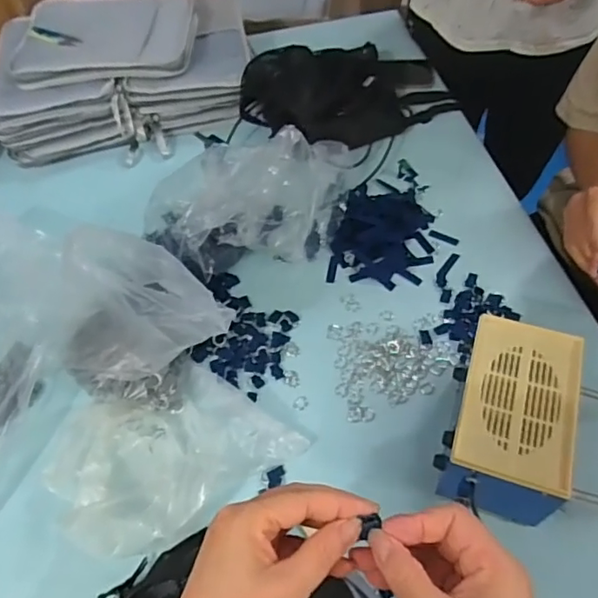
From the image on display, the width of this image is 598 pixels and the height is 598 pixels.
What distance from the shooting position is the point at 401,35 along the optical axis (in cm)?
108.3

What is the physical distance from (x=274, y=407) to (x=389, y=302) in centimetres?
22.2

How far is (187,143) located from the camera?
976 millimetres

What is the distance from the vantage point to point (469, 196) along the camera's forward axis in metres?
0.855

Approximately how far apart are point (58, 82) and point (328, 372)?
68.1cm

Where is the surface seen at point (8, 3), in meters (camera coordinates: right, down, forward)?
(-0.763, -0.775, 1.429)

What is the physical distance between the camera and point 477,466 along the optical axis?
51.5 cm

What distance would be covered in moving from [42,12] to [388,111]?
0.660 metres

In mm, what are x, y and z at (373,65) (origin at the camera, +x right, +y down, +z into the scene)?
(129, -407, 948)

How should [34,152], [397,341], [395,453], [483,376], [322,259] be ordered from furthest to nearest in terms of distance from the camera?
[34,152], [322,259], [397,341], [395,453], [483,376]

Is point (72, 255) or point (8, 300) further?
point (8, 300)

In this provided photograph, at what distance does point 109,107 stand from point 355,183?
1.421ft

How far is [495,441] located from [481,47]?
714mm

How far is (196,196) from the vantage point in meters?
0.758

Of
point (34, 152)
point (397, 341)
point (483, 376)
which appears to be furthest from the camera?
point (34, 152)

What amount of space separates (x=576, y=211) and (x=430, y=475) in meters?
0.374

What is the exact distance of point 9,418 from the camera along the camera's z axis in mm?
659

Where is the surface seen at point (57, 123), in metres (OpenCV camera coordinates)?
(-0.402, -0.292, 0.906)

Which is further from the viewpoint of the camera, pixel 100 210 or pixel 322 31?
pixel 322 31

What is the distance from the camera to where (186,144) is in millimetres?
974

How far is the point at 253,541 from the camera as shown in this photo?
297mm

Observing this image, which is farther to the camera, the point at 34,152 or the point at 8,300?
the point at 34,152

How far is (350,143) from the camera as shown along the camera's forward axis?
887 millimetres
